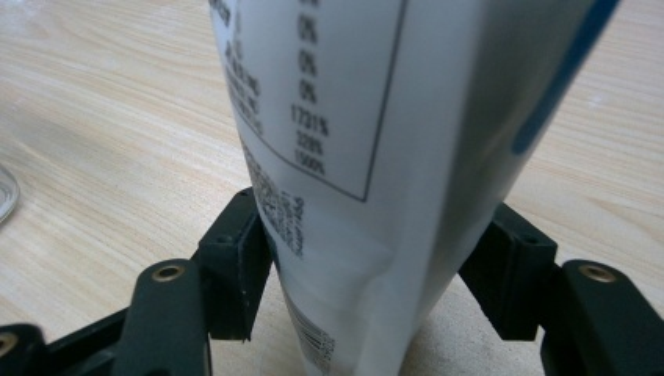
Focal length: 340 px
Straight-line distance, the pouch at (376, 157) to the spot at (464, 323): 10 centimeters.
The spot at (171, 85) lies at roughly 21 centimeters from the camera.
Of the pouch at (376, 157) and the spot at (33, 16), the one with the larger depth is the spot at (33, 16).
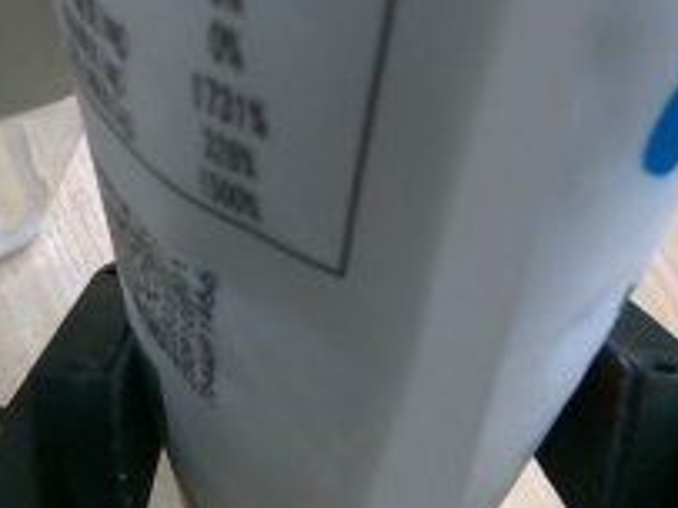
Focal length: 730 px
Straight-line distance, the spot at (61, 466) to the pouch at (372, 195): 5 centimeters.
The spot at (359, 138) lies at roughly 4 centimeters from the camera.
Of the pouch at (372, 195) and the spot at (61, 466), the one with the larger depth is the spot at (61, 466).
